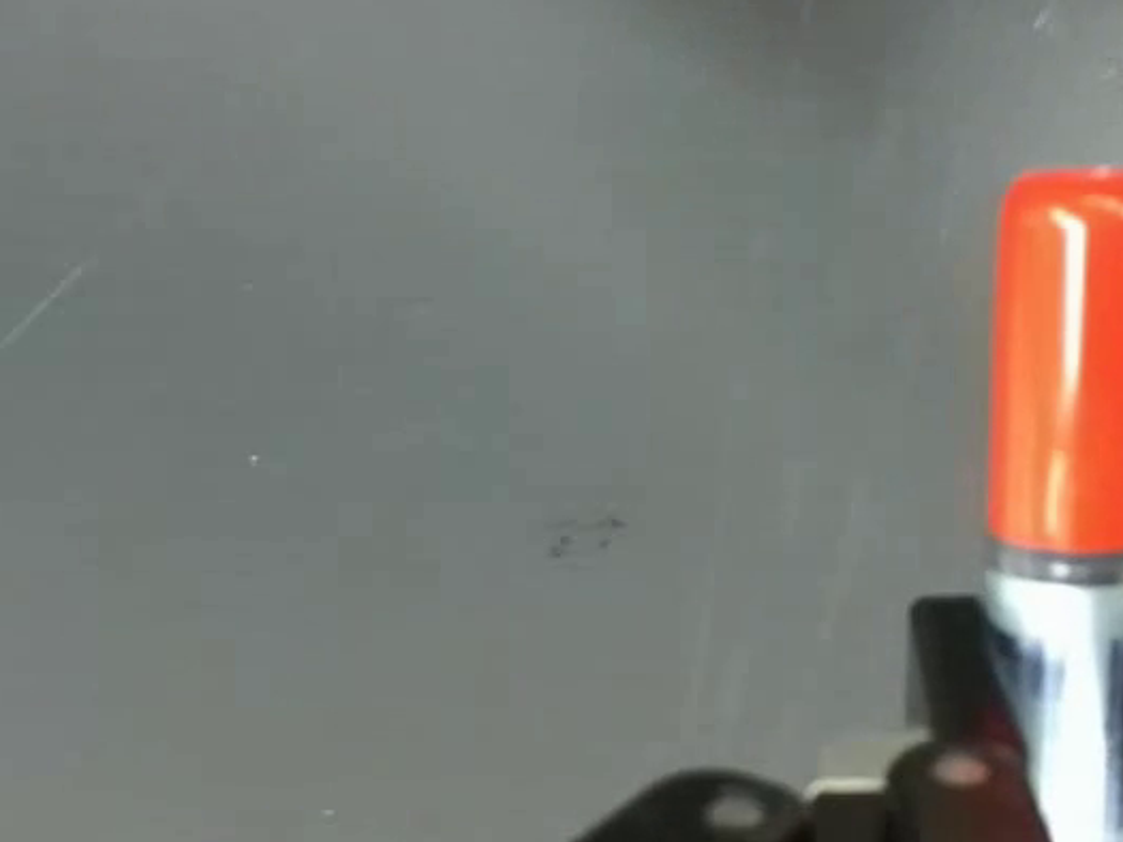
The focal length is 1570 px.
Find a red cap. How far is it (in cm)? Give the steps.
Pixel: (1091, 223)
Edges: (1073, 554), (1092, 170)
Span in the image = sqrt((1092 - 1073)^2 + (554 - 170)^2) = 384 px
Physical span: about 3.7 cm
Distance from the camera = focal length * physical span / span in the image = 1570 * 3.7 / 384 = 15.1 cm
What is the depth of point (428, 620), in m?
0.379
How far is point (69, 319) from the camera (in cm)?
34.1
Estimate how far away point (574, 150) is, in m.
0.306
